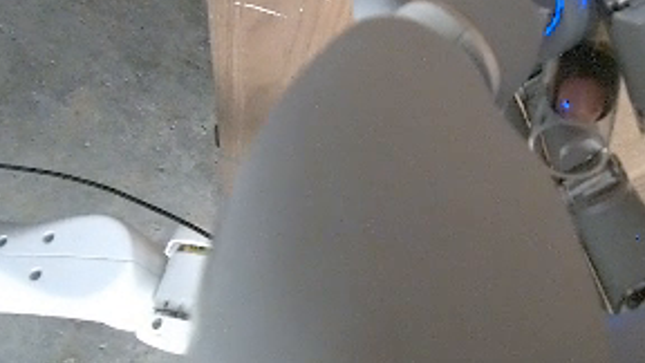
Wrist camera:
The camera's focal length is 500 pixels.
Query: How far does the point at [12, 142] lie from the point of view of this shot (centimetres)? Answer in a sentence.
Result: Looking through the camera, the point at [12, 142] is about 85.9 cm away.
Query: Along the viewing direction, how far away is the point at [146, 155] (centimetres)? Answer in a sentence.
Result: Seen from the camera, the point at [146, 155] lies at a depth of 88.2 cm.
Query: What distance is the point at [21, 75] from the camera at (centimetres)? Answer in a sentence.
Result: The picture puts the point at [21, 75] at a depth of 88.7 cm.
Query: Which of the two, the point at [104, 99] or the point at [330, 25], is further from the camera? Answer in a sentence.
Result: Between the point at [104, 99] and the point at [330, 25], the more distant from the lens is the point at [104, 99].
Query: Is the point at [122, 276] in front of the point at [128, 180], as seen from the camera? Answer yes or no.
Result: yes
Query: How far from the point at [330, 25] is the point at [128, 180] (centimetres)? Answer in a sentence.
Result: In the real scene, the point at [128, 180] and the point at [330, 25] are separated by 58.1 cm, point to point.
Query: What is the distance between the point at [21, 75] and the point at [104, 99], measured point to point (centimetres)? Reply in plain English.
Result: Straight-line distance, the point at [21, 75] to the point at [104, 99]: 10.9 cm.
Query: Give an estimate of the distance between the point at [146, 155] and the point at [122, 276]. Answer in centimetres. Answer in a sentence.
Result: The point at [146, 155] and the point at [122, 276] sit about 52.2 cm from each other.
